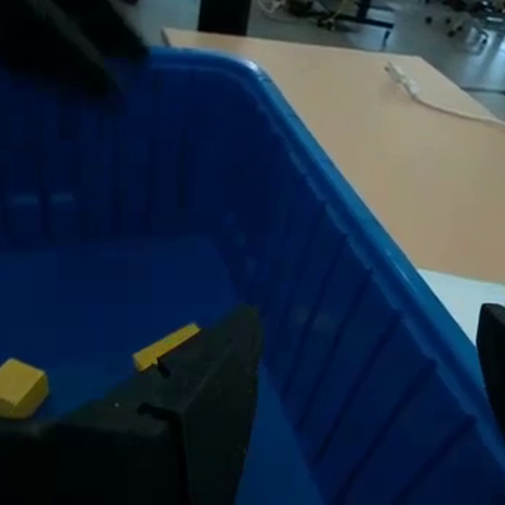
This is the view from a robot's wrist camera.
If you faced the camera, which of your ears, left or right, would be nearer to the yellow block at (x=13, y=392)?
right

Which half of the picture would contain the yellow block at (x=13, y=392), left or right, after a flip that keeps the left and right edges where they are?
left

